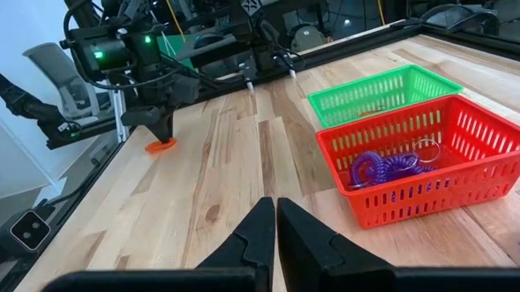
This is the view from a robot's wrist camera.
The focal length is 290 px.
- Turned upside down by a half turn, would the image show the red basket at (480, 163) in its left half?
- Yes
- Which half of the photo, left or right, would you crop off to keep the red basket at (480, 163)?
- Left
